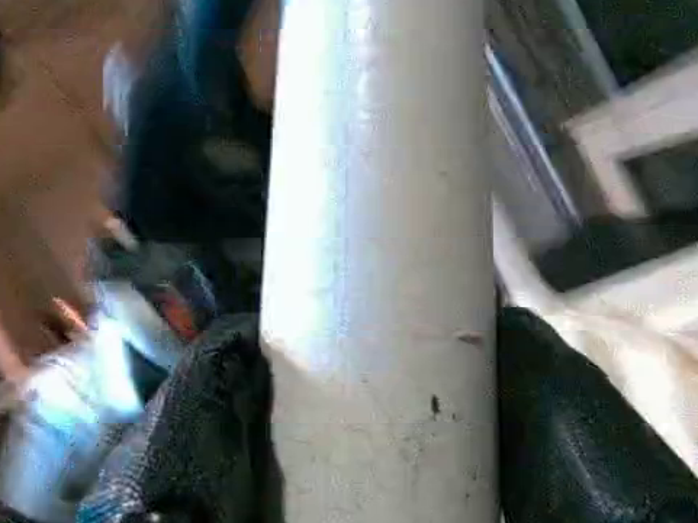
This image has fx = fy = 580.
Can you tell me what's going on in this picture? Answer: A scuffed white cylindrical object is held upright between two dark, textured gripper fingers, with a blurry, cluttered scene behind it.
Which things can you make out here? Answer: White tube, dark gripper fingers, pale frame, cream cloth-like material, blurry clutter
what is distance of point x=421, y=329 to the camera Answer: 8.2 centimeters.
From where this photo was taken, how far away is the white tube leg at x=375, y=226? Answer: 8.6 centimeters.
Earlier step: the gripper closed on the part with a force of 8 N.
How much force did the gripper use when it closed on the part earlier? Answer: 8 N
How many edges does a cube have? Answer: 12
